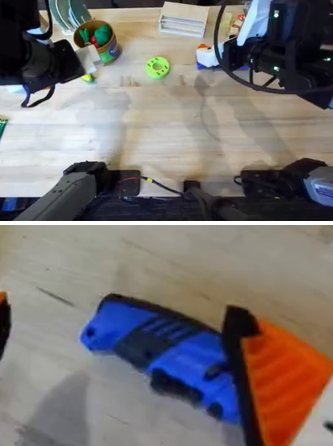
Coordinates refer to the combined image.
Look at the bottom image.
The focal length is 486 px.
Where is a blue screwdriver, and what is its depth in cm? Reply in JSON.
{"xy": [165, 353], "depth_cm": 31.0}
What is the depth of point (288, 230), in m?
0.381
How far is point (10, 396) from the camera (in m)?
0.336
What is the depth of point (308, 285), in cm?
36.3
